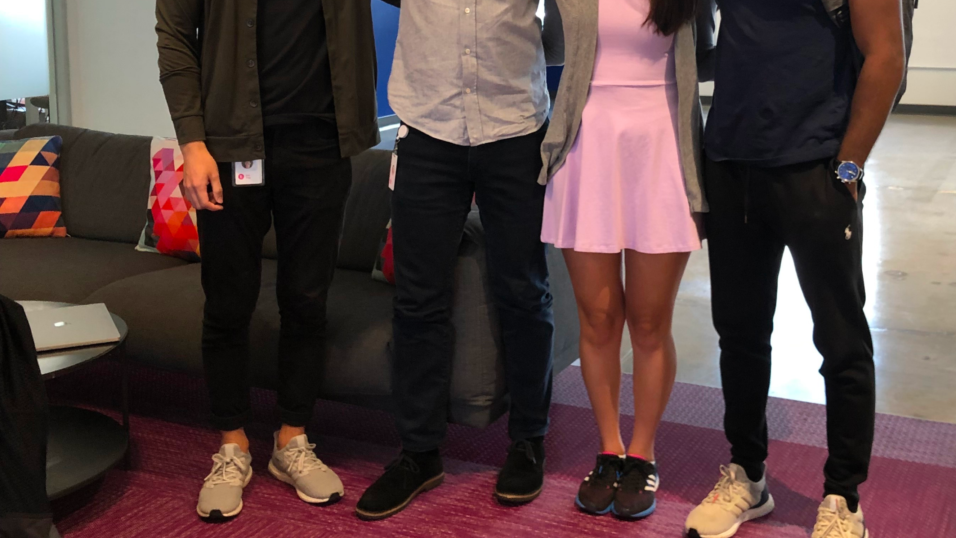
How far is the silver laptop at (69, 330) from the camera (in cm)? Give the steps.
Endpoints: (30, 327), (111, 316)
Real size ≈ 21.4 cm
Size in pixels = √((111 - 30)² + (327 - 316)²) = 82 px
Focal length ≈ 1050 px
Depth = focal length × real size / size in pixels = 1050 × 21.4 / 82 = 274.0 cm
